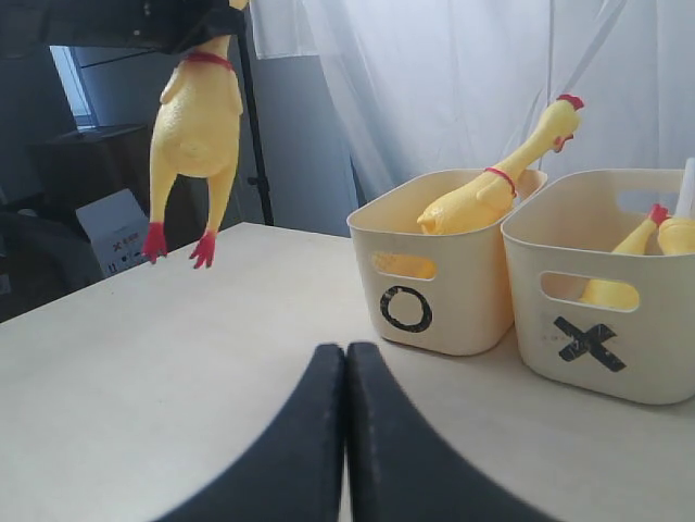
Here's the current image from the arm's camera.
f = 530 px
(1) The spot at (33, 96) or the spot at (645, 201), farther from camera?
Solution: I think the spot at (33, 96).
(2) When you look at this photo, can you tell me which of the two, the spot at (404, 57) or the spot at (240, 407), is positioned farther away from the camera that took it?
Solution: the spot at (404, 57)
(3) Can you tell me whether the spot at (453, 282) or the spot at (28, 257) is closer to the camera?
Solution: The spot at (453, 282) is closer.
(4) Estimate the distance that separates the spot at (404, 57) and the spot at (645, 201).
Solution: roughly 52.0 cm
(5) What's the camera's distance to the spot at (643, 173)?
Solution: The spot at (643, 173) sits about 60.1 cm away.
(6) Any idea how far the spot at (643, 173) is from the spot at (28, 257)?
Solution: Best guess: 204.2 cm.
